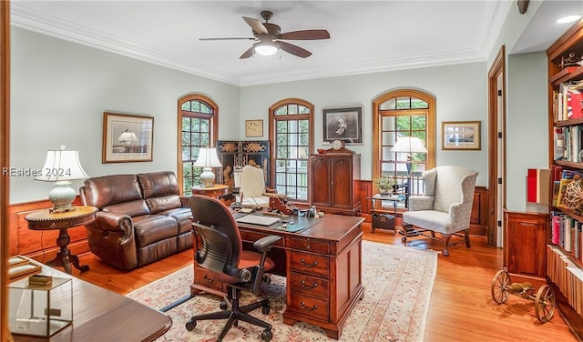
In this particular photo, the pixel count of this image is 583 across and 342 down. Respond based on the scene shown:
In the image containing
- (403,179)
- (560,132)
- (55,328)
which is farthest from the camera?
(403,179)

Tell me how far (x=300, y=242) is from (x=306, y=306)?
1.64ft

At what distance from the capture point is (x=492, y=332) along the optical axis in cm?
243

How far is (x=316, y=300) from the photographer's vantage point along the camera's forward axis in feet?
7.85

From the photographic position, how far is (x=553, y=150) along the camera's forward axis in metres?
2.98

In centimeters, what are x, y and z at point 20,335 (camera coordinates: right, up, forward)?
(-94, -57, 109)

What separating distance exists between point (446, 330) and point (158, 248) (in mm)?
3249

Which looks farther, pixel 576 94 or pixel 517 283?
pixel 517 283

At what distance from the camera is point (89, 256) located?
4.14 m

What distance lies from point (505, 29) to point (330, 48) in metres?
2.33

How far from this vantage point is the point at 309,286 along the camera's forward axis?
7.92 feet

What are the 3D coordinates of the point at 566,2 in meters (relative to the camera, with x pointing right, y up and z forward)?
(1.79, 1.10, 2.05)

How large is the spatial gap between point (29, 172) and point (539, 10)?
5.13m

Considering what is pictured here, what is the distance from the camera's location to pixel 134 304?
130 centimetres

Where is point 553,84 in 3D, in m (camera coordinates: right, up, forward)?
(2.47, 0.82, 2.96)

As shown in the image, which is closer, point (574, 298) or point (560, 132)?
point (574, 298)

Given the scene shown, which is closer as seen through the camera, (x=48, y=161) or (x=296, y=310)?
(x=296, y=310)

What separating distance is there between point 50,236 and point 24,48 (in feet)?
7.33

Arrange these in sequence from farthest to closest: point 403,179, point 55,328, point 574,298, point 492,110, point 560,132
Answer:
1. point 403,179
2. point 492,110
3. point 560,132
4. point 574,298
5. point 55,328

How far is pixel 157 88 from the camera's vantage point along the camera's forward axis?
518 cm

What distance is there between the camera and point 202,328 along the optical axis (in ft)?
8.14

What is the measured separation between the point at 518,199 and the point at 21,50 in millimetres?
5608

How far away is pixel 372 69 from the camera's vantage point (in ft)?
18.4
